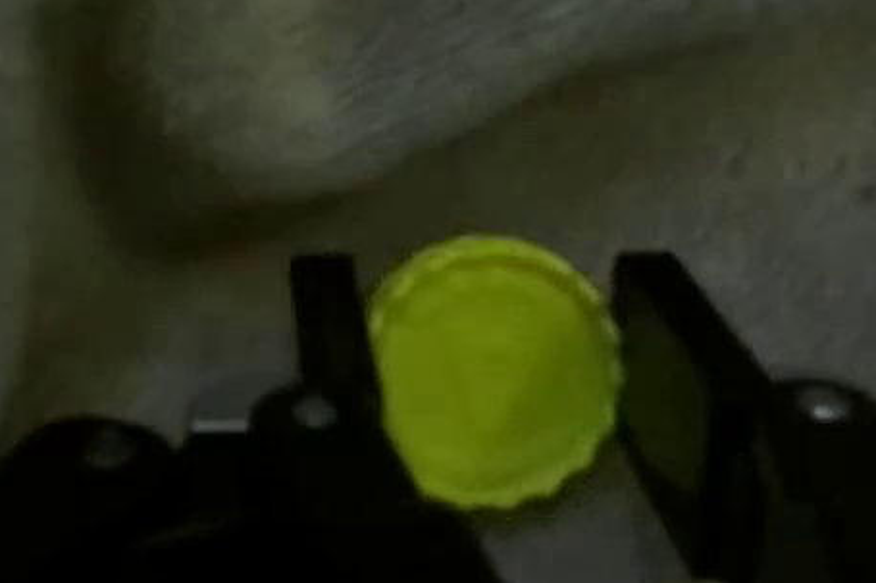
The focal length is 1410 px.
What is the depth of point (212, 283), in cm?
18.1
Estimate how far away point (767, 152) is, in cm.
18.5
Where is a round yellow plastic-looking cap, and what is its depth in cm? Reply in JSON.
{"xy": [499, 349], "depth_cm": 16.0}
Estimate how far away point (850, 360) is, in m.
0.18
